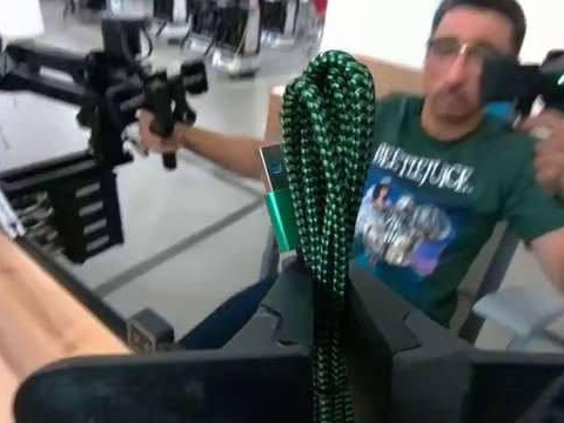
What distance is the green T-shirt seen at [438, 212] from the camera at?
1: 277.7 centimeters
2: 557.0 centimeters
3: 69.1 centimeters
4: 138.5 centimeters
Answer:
3
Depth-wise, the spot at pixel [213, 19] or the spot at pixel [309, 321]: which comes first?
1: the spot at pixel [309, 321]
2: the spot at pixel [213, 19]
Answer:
1
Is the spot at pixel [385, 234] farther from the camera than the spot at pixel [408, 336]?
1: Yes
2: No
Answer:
1
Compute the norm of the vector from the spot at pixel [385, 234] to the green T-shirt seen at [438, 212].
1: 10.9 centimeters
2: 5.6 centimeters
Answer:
1
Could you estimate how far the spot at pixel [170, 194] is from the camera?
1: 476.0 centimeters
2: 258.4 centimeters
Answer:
2
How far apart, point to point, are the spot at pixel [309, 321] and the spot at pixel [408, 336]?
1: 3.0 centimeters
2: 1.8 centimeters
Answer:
2
